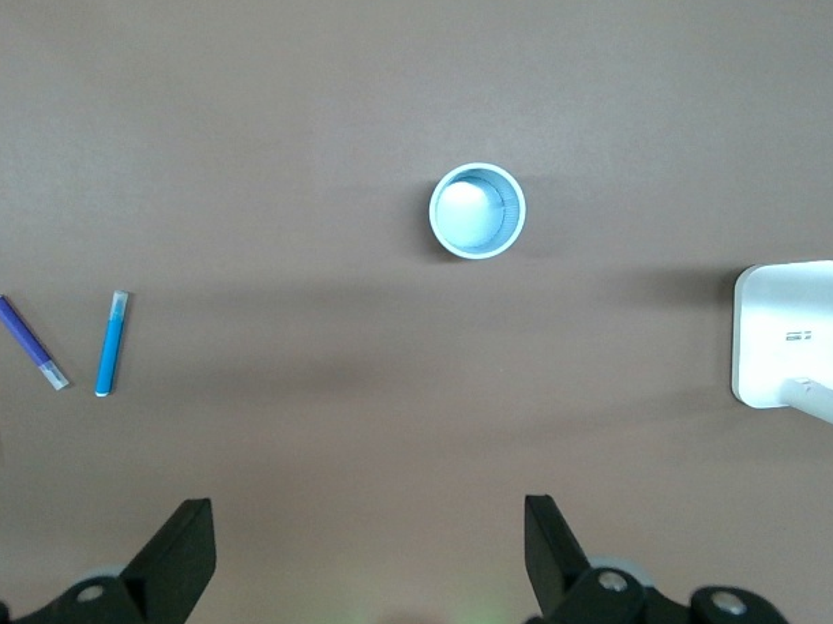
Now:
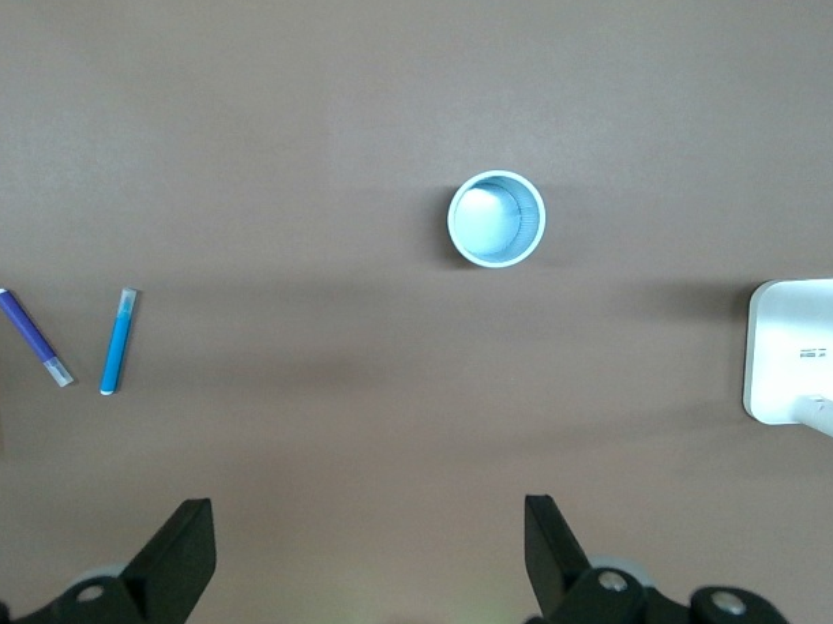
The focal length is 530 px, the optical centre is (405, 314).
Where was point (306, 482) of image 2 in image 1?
[300, 479]
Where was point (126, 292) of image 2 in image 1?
[117, 294]
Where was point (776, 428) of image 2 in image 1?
[765, 412]
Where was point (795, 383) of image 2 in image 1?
[782, 366]
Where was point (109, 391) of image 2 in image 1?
[104, 393]
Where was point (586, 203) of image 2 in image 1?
[569, 194]
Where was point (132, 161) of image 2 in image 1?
[120, 165]
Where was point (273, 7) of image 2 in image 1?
[253, 10]
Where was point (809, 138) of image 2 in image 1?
[787, 122]
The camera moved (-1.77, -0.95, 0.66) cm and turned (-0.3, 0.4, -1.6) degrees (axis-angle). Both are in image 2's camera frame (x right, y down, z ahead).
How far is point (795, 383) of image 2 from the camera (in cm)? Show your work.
Same point in image 1: (782, 366)
Lens distortion: small
Without the rotation = (782, 366) rotated by (0.3, -0.4, 1.6) degrees = (775, 373)
Shift in x = 775 - 795 = -20 px
Pixels from centre = 775 - 405 = 370 px
Depth = (focal length * move right - pixels from centre * move ahead) / shift = (530 * (-1.77) - 370 * 0.66) / (-20) = (-938.1 - 244.2) / (-20) = -1182.3 / (-20) = 59.1 cm
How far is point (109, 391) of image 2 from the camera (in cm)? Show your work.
Same point in image 1: (104, 393)
Lens distortion: small
Without the rotation = (104, 393) rotated by (0.3, -0.4, 1.6) degrees = (97, 382)
Shift in x = 97 - 109 = -12 px
Pixels from centre = 97 - 405 = -308 px
Depth = (focal length * move right - pixels from centre * move ahead) / shift = (530 * (-1.77) - (-308) * 0.66) / (-12) = (-938.1 - (-203.28)) / (-12) = -734.82 / (-12) = 61.2 cm
